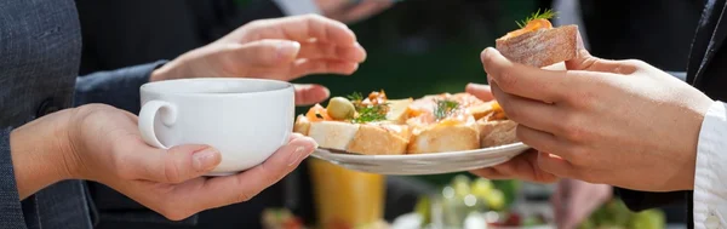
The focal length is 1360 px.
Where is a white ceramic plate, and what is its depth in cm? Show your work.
Position in the image: (424, 160)
Edge pixels: (313, 155), (526, 148)
Span in pixels = √((526 - 313)² + (155 - 148)²) = 213 px
Actual span ≈ 16.3 cm
Distance = focal length × actual span / span in pixels = 1360 × 16.3 / 213 = 104.1 cm
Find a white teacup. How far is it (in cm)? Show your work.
Position in the image: (219, 118)
Edge pixels: (141, 112), (292, 122)
Span in pixels = √((292 - 141)² + (122 - 112)²) = 151 px
Actual span ≈ 9.9 cm
Distance = focal length × actual span / span in pixels = 1360 × 9.9 / 151 = 89.2 cm
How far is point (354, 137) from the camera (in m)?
1.084
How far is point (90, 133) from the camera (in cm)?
90.2
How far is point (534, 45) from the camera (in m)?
0.937
